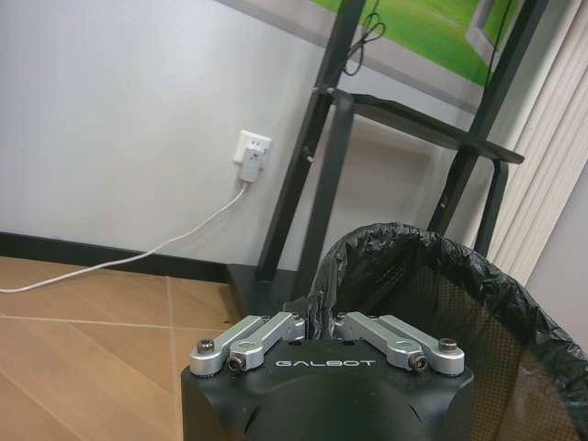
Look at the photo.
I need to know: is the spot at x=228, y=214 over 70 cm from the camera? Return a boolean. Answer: true
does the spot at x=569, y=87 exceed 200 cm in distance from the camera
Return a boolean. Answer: false
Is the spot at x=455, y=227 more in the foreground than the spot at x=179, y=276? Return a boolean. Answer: false
